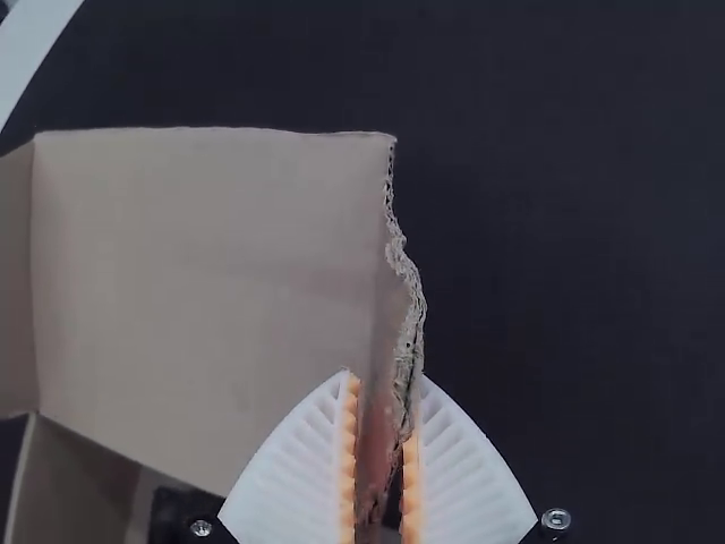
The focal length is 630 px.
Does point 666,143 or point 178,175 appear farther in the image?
point 666,143

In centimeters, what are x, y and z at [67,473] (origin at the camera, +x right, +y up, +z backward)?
(-15.2, -9.4, -26.4)

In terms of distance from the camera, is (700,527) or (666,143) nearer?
(700,527)

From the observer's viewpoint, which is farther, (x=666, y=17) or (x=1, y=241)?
(x=666, y=17)

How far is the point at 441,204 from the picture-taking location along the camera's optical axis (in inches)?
13.16

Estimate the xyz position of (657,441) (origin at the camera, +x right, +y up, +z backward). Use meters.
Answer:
(0.131, -0.071, -0.249)

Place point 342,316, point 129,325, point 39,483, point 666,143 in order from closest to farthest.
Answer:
point 342,316
point 129,325
point 39,483
point 666,143

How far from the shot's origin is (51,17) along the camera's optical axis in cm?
56.2

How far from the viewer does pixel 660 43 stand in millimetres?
333

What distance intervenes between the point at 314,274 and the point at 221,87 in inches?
11.90

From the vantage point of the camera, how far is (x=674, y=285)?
275 millimetres

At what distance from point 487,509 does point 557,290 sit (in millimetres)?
204

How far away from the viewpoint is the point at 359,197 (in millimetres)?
177

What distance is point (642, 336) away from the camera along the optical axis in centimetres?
27.1

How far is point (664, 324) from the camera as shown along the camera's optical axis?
0.884 feet

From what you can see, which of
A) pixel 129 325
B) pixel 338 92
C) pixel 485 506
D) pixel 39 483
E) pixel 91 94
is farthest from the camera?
pixel 91 94

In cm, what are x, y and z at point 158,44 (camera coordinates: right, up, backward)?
(-19.1, 21.6, -49.2)

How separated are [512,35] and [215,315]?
282 mm

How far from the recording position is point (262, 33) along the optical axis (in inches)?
17.60

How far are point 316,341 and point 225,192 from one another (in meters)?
0.056

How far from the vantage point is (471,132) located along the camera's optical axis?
1.141 feet

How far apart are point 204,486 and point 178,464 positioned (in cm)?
1.4

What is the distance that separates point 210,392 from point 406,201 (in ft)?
0.583
